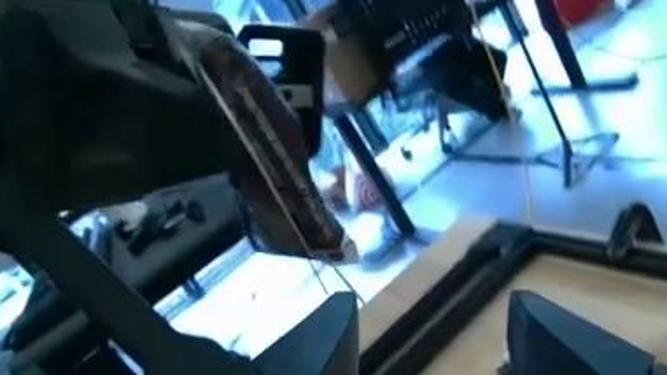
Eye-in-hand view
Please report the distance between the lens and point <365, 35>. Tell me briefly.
About 2.45m.
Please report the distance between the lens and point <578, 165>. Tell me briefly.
About 2.61m.
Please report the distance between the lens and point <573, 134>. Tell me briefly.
About 2.93m.
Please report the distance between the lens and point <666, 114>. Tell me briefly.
About 2.55m.
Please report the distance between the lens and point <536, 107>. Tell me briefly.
About 3.51m.
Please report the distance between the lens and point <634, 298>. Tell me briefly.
About 0.49m.
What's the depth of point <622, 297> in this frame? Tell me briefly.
Around 0.50m.
